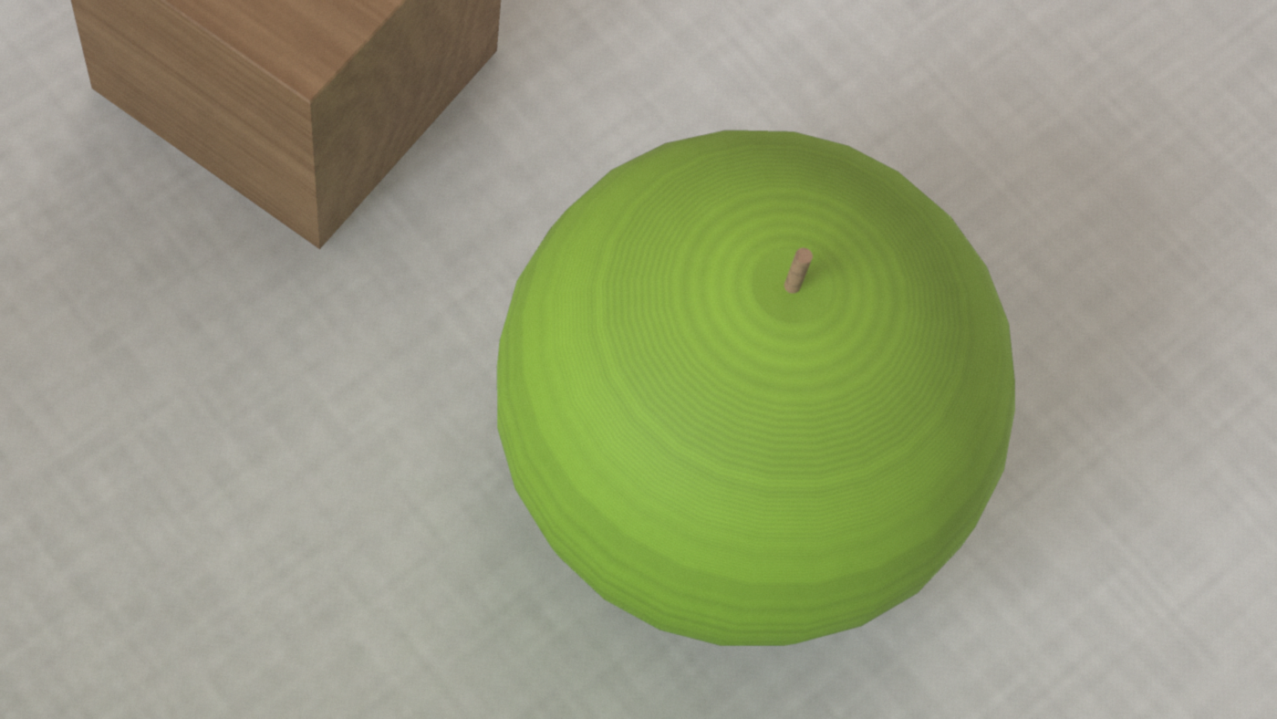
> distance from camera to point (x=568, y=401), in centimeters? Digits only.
34.1
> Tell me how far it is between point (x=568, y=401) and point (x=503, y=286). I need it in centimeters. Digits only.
8.0
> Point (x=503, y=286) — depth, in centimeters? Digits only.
41.7
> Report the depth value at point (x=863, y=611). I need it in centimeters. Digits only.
35.3
